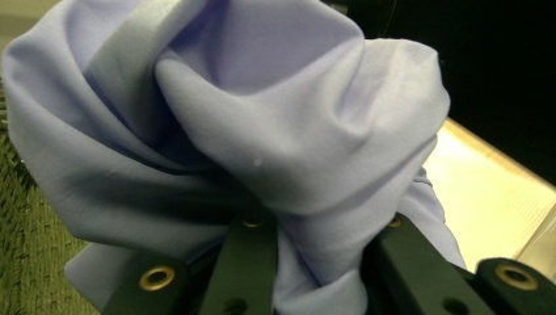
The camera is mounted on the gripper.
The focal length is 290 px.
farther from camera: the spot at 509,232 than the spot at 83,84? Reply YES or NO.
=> YES
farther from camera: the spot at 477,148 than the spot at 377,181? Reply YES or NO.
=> YES
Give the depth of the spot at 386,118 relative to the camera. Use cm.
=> 6.5
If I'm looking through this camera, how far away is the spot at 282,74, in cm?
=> 7.2
